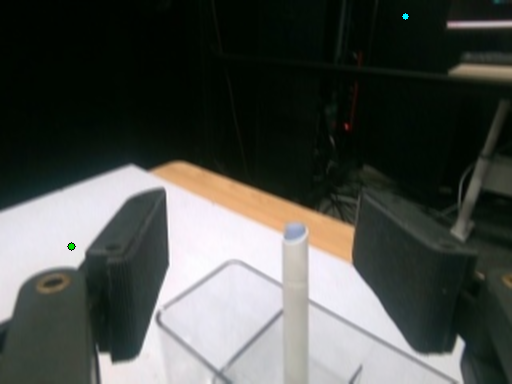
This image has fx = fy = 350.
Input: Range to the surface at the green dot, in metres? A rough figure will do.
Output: 0.4 meters
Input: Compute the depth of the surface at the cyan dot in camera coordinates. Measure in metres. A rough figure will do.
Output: 1.4 meters
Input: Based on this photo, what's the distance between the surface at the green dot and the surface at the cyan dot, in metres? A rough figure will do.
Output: 1.5 meters
